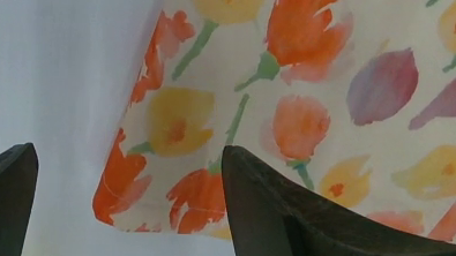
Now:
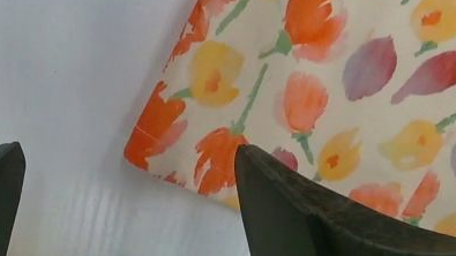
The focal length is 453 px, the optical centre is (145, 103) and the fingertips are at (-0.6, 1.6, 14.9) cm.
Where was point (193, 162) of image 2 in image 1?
[166, 210]
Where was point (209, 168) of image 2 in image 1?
[187, 211]
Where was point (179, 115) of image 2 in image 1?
[140, 172]
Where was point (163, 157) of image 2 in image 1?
[128, 213]
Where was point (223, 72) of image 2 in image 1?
[188, 117]
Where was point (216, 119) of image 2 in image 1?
[188, 164]
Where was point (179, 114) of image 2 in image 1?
[140, 171]
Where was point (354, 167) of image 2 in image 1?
[364, 196]
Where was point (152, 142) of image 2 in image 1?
[115, 200]
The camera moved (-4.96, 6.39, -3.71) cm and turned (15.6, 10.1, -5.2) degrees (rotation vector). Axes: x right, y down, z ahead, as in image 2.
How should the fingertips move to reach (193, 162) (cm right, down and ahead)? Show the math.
Match in image 1: (166, 210)
Lens distortion: small
Corrected for the turn = (166, 210) rotated by (-15.6, -10.1, 5.2) degrees = (66, 353)
Disparity in y = 353 - 162 = 191 px
Pixels from centre = 353 - 103 = 250 px
Depth = (focal length * move down - pixels from centre * move ahead) / disparity = (453 * 6.39 - 250 * (-3.71)) / 191 = (2894.67 - (-927.5)) / 191 = 3822.17 / 191 = 20.0 cm
Right of the camera = (x - centre x) * depth / focal length = (193 - 145) * 20.0 / 453 = 2.1 cm
Down from the camera = (y - centre y) * depth / focal length = (162 - 103) * 20.0 / 453 = 2.6 cm
From the fingertips = (right, down, depth) - fingertips = (2.1, 2.6, 20.0) - (-0.6, 1.6, 14.9) = (2.7, 1.0, 5.1) cm
Between the fingers? no
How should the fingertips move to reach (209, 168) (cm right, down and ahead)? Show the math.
Match in image 1: (187, 211)
Lens distortion: small
Corrected for the turn = (187, 211) rotated by (-15.6, -10.1, 5.2) degrees = (90, 355)
Disparity in y = 355 - 168 = 187 px
Pixels from centre = 355 - 103 = 252 px
Depth = (focal length * move down - pixels from centre * move ahead) / disparity = (453 * 6.39 - 252 * (-3.71)) / 187 = (2894.67 - (-934.92)) / 187 = 3829.59 / 187 = 20.5 cm
Right of the camera = (x - centre x) * depth / focal length = (209 - 145) * 20.5 / 453 = 2.9 cm
Down from the camera = (y - centre y) * depth / focal length = (168 - 103) * 20.5 / 453 = 2.9 cm
From the fingertips = (right, down, depth) - fingertips = (2.9, 2.9, 20.5) - (-0.6, 1.6, 14.9) = (3.5, 1.3, 5.6) cm
Between the fingers? no
